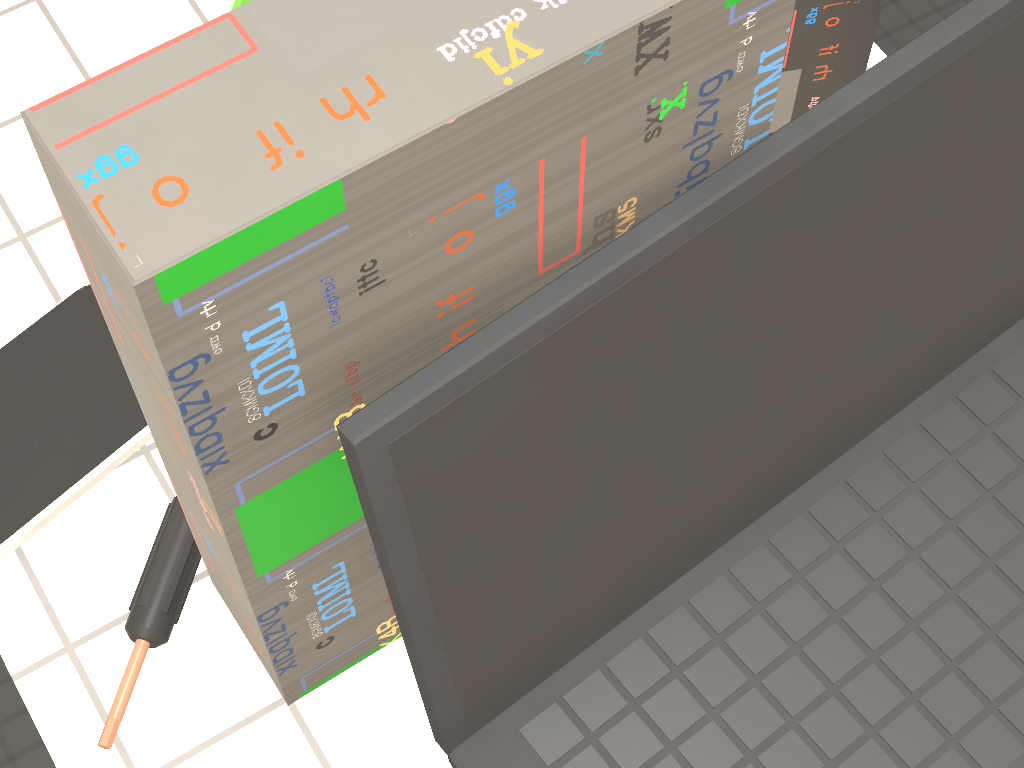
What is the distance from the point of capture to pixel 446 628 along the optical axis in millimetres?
517

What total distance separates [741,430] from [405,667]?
0.485ft

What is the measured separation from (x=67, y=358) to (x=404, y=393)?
0.268 m

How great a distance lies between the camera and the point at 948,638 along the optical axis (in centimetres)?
59.4

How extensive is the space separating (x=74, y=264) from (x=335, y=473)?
254mm

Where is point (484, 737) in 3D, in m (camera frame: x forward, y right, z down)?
(0.579, -0.009, 0.120)

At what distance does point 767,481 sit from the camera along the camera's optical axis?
601 mm

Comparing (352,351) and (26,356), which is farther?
(26,356)

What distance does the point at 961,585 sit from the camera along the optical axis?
605mm

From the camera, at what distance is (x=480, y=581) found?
51.1 centimetres

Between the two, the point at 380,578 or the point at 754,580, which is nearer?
the point at 380,578

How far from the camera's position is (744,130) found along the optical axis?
46.5 cm

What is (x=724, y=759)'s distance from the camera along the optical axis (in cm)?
57.4

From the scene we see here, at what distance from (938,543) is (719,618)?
8.5 cm

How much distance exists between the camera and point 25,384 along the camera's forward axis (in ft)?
2.138

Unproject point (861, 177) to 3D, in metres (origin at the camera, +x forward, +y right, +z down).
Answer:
(0.503, 0.103, -0.061)

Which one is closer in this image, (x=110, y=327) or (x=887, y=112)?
(x=110, y=327)

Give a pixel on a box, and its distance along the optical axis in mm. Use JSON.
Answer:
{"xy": [364, 237], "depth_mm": 397}
